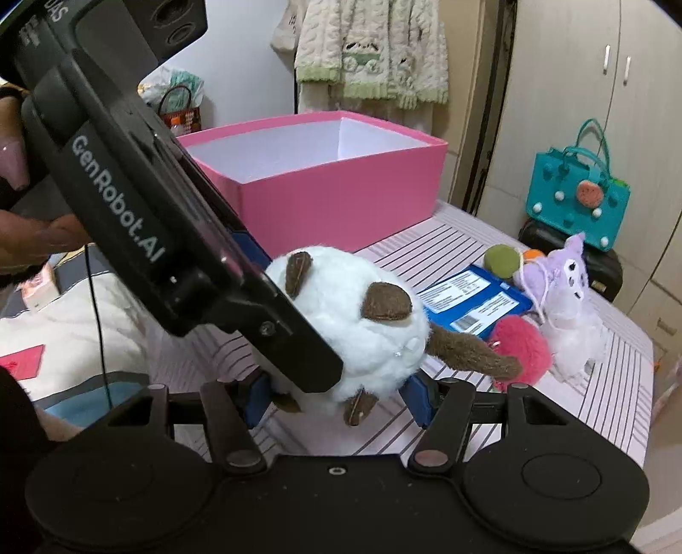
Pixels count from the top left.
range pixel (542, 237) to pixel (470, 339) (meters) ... 0.779
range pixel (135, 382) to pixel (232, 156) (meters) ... 0.398
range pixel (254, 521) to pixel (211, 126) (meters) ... 1.475
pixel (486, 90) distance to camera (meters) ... 0.920
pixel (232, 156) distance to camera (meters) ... 0.369
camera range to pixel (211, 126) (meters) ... 1.176
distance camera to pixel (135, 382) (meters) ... 0.450
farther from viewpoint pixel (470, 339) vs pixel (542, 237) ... pixel (542, 237)
